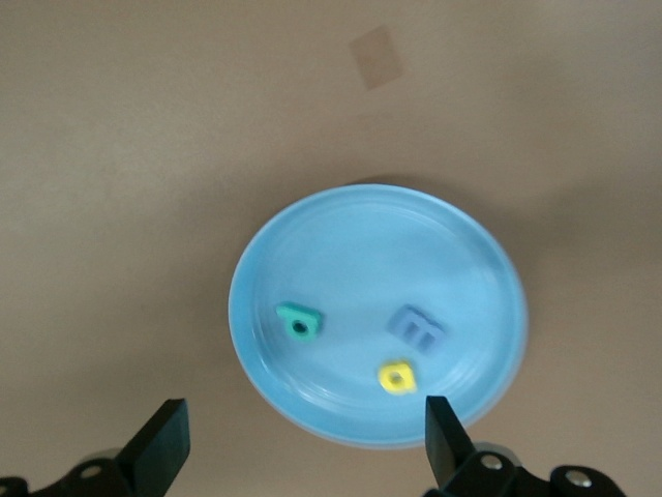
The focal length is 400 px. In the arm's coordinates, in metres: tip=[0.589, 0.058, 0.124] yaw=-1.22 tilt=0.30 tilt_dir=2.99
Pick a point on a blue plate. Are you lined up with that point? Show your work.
Blue plate: at (378, 300)
Where the gripper would land: (345, 279)
Offset right in the picture ≈ 0.023 m
Offset up in the picture ≈ -0.016 m
Picture right, in the arm's axes = (cos(yaw), sin(yaw)) = (cos(-1.22), sin(-1.22)) = (0.344, -0.939)
Picture up, in the arm's axes = (-sin(yaw), cos(yaw)) = (0.939, 0.344)
Move = offset right × picture right + offset up × picture up = 0.023 × (0.344, -0.939) + (-0.016) × (0.939, 0.344) = (-0.007, -0.027) m
New position = tip + move = (0.589, 0.058) + (-0.007, -0.027) = (0.582, 0.031) m
Length of the move = √((-0.007)² + (-0.027)²) = 0.028 m
Lined up (within 0.02 m)? 0.028 ≥ 0.02, so no
